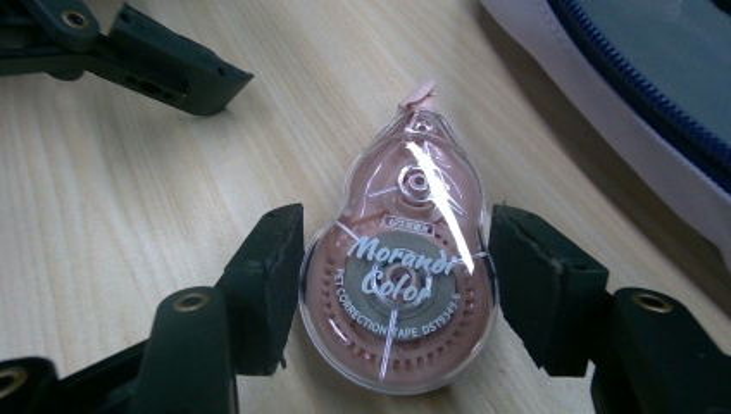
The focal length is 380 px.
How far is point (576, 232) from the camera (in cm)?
12.4
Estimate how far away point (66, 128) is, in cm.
13.4
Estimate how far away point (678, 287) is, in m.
0.117
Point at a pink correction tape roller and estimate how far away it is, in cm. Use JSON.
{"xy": [399, 301], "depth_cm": 7.8}
